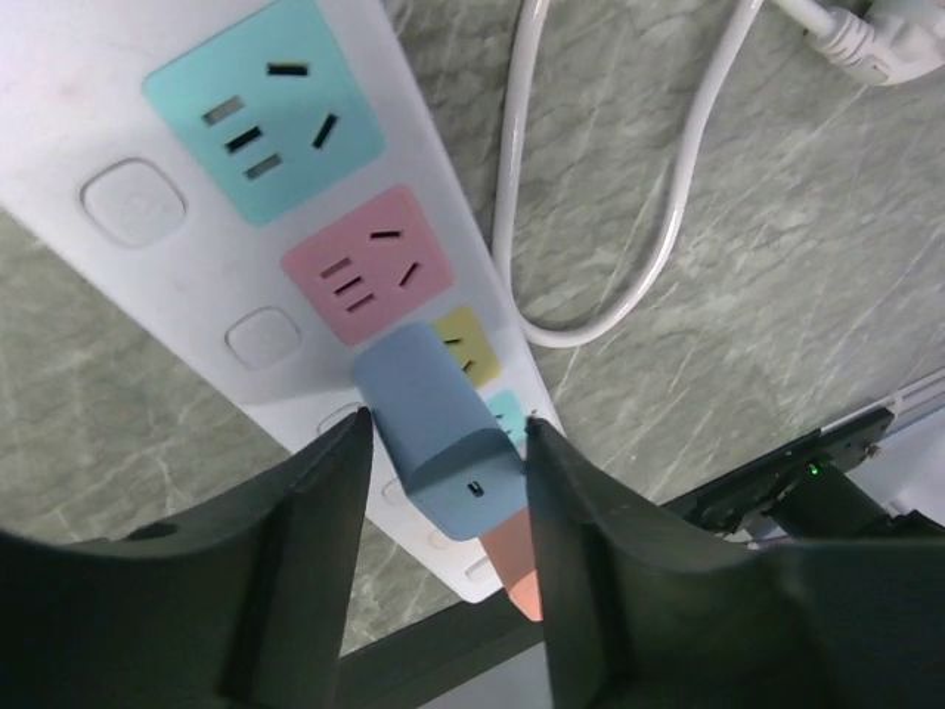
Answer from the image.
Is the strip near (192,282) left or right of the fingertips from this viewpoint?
Left
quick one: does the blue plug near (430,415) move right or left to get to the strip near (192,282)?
Left
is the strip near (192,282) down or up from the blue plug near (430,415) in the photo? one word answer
Up
